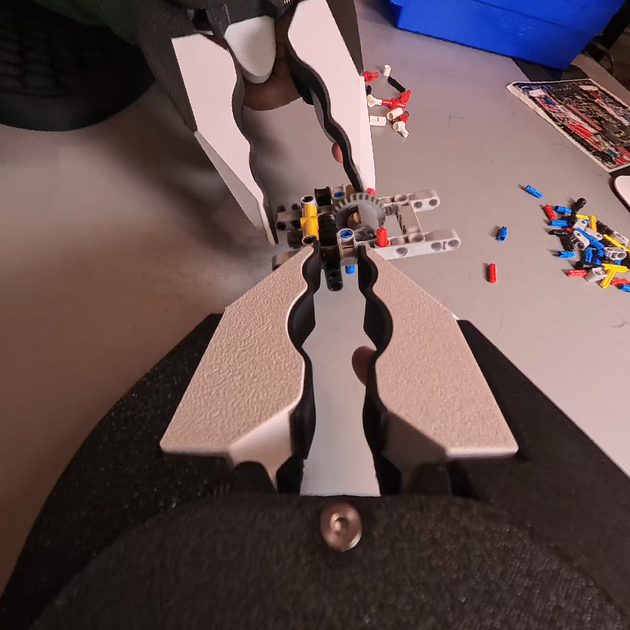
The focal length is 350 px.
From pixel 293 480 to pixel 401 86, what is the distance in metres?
0.366

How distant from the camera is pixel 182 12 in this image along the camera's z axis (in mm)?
151

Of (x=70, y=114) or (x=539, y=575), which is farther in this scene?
(x=70, y=114)

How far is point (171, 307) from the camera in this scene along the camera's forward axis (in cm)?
18.7

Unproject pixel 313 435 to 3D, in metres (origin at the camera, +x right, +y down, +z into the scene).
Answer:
(0.001, 0.054, 0.168)

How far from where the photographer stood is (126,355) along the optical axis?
0.565ft

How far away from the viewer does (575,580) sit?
4.5 cm

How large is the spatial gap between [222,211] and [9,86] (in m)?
0.147

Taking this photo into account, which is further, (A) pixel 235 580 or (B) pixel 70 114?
(B) pixel 70 114

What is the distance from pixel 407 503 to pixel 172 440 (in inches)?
1.69

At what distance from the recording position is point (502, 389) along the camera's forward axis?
73 mm

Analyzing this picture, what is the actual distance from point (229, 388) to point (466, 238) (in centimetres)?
22.6

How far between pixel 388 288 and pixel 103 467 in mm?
78

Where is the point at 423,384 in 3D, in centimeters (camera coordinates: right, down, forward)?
(2.4, 1.5, 7.6)

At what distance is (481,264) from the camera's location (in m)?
0.237

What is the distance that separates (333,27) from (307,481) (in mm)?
209

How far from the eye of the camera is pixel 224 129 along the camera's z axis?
0.162 meters

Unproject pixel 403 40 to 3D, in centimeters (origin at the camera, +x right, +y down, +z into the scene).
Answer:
(11.5, -35.1, 40.3)

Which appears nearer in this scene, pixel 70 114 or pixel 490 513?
pixel 490 513

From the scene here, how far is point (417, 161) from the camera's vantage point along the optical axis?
11.13 inches

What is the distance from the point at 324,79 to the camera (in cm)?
15.9
